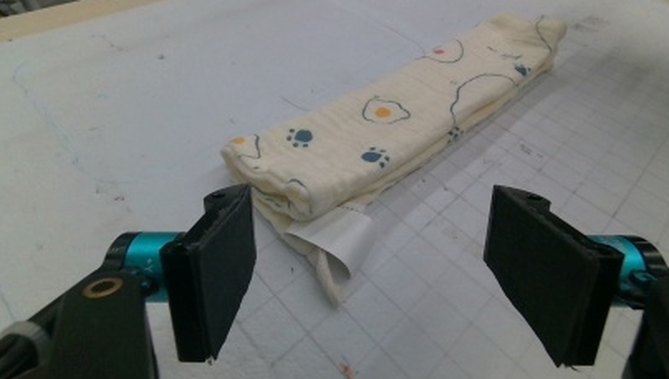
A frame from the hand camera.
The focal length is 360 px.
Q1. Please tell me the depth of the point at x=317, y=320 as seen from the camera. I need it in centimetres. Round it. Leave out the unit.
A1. 16

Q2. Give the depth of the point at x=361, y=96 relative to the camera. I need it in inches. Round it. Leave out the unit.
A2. 9

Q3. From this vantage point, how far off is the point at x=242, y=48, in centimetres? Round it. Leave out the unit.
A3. 31

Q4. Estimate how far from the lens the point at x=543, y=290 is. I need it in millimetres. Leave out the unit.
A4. 80

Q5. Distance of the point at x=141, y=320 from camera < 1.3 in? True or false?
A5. false

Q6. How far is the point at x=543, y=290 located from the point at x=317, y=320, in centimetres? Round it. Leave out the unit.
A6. 10

